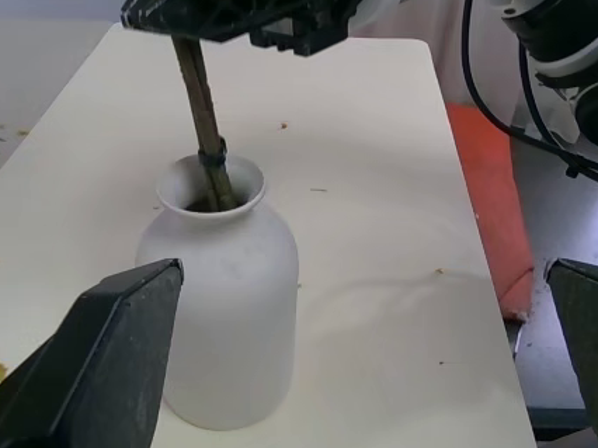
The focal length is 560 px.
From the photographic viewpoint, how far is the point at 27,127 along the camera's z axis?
1.720 feet

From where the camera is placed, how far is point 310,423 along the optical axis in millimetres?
299

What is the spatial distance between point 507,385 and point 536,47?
20.1cm

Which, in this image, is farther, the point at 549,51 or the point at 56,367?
the point at 549,51

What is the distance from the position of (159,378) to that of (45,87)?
572 mm

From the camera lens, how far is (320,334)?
344mm

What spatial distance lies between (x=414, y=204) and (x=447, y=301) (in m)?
0.103

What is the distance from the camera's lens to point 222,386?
0.269 m

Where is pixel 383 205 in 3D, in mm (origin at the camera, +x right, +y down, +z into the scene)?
(68, -14, 444)

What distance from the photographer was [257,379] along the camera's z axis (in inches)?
10.78

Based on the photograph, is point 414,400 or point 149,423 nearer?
point 149,423

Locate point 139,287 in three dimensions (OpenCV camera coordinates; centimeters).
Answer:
(-2.4, 1.0, 8.4)

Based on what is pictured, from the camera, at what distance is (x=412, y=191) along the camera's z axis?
0.458 meters

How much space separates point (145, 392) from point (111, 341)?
1.5 cm

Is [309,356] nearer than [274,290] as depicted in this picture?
No

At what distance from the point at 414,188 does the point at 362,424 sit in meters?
0.223

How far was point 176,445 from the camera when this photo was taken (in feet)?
0.949

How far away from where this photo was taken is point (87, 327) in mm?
72

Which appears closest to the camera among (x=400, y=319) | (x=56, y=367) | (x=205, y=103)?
(x=56, y=367)

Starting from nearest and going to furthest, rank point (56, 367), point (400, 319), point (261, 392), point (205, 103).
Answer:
point (56, 367) → point (205, 103) → point (261, 392) → point (400, 319)

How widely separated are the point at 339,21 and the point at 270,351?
0.511 feet

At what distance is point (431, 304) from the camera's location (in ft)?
1.199

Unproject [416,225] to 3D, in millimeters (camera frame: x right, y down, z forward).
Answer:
(90, 1, 425)
